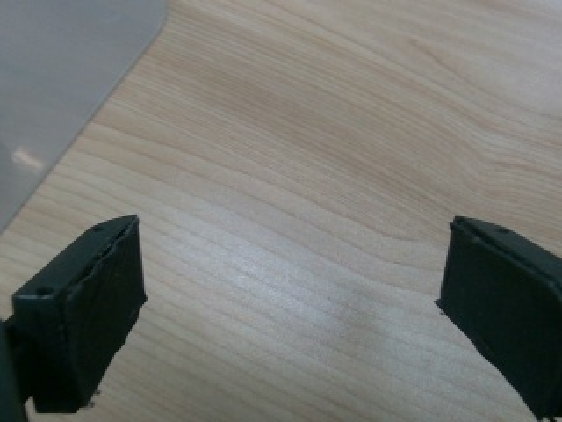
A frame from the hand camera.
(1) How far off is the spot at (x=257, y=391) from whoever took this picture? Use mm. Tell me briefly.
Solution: The depth of the spot at (x=257, y=391) is 130 mm.
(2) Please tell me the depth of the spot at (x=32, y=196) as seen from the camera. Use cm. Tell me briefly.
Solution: The distance between the lens and the spot at (x=32, y=196) is 14.9 cm.
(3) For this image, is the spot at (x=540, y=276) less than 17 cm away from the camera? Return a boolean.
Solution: True
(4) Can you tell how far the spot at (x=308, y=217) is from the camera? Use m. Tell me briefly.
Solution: Looking through the camera, the spot at (x=308, y=217) is about 0.153 m away.
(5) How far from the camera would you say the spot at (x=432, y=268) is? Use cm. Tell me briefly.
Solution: The spot at (x=432, y=268) has a depth from the camera of 14.9 cm.
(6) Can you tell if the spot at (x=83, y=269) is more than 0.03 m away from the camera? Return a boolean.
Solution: True
